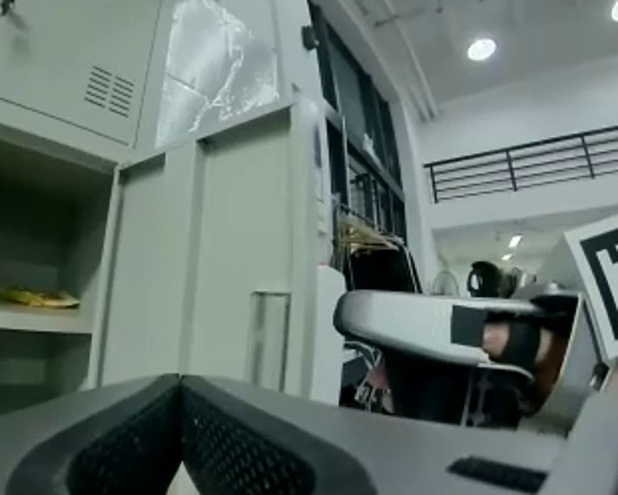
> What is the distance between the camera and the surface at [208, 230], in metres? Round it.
0.26 m
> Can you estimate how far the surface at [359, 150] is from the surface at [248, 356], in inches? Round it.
147 in
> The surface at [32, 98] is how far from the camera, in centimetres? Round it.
22 cm
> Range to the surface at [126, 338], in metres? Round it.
0.28 m
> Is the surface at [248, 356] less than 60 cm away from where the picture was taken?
yes
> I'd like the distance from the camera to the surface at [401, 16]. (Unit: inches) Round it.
175 in
